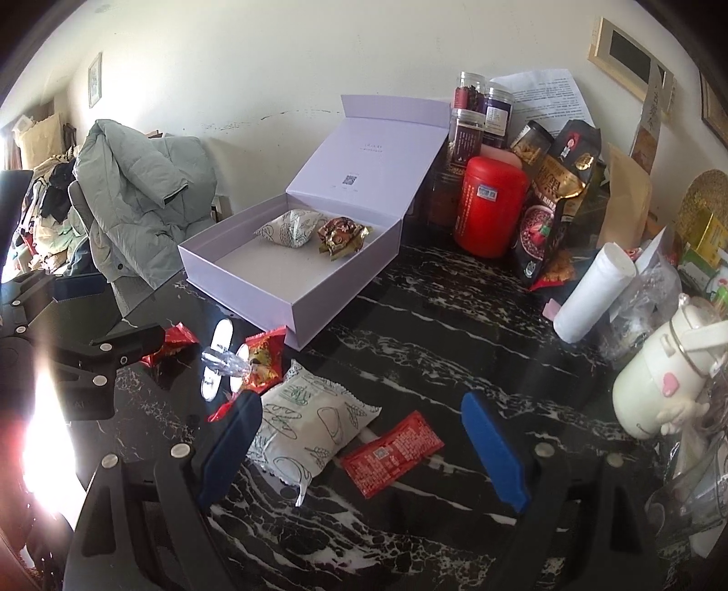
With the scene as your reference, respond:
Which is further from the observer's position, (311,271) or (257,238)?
(257,238)

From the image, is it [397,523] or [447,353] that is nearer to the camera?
[397,523]

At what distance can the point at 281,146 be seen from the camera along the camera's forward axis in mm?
670

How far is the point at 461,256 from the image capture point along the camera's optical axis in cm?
42.2

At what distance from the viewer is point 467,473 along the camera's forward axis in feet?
0.608

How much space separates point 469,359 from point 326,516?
20.0cm

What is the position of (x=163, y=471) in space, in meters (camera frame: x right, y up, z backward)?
(-0.056, -0.044, -0.055)

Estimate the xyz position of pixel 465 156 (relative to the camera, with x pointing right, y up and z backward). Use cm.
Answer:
(17.1, 26.2, -38.5)

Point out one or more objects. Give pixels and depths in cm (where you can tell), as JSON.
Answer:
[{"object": "white roll", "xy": [592, 296], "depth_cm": 24.1}, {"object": "cream kettle", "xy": [655, 387]}, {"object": "red sachet", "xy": [391, 453], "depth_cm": 19.4}]

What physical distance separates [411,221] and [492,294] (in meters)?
0.216

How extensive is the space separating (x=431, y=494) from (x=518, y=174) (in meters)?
0.416

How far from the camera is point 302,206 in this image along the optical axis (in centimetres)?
45.0

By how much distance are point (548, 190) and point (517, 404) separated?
0.309 m

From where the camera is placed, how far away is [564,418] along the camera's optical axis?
214mm

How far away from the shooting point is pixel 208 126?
696 mm

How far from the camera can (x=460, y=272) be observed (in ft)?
1.270

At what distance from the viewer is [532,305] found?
342 millimetres

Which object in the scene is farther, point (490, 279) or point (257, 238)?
point (257, 238)
